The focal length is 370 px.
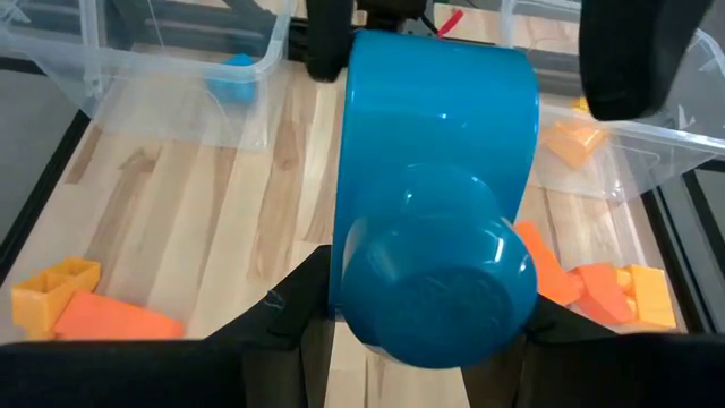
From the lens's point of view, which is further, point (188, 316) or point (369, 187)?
point (188, 316)

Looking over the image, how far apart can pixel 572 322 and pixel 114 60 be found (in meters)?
0.39

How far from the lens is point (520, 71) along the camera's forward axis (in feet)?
0.21

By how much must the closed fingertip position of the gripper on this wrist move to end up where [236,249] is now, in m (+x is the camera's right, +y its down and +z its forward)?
(-0.145, 0.034, 0.290)

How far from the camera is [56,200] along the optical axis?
1.322 feet

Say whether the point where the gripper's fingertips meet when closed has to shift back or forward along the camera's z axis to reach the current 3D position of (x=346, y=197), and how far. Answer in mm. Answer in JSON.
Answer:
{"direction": "back", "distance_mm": 46}

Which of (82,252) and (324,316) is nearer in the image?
(324,316)

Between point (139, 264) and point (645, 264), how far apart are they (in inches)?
22.77

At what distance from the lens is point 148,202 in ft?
1.36

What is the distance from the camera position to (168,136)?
1.496 feet

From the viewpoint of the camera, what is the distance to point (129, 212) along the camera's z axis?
0.41m

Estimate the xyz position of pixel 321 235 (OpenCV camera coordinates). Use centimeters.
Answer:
(-4.5, 3.8, 41.8)

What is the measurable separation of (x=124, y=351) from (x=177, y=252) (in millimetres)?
398

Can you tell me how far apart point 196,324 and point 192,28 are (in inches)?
15.18

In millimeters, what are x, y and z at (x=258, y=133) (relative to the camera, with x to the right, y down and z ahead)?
(-117, -78, 424)

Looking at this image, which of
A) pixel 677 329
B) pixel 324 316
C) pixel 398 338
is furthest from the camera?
pixel 677 329

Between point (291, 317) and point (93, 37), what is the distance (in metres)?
0.55

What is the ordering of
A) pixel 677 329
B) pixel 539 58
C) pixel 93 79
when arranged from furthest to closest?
pixel 539 58, pixel 677 329, pixel 93 79

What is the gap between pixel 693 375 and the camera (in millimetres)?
37

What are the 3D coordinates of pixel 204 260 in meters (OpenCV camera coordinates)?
(-0.166, 0.062, 0.390)

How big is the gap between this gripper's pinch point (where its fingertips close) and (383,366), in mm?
288

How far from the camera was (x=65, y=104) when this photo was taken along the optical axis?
463 millimetres

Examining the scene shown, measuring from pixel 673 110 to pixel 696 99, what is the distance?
0.03 m

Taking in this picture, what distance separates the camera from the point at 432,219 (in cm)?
5.1

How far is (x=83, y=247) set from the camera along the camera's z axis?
382 mm

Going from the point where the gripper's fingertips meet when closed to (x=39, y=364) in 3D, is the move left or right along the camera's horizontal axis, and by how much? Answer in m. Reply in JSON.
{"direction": "left", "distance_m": 0.041}

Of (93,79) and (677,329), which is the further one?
(677,329)
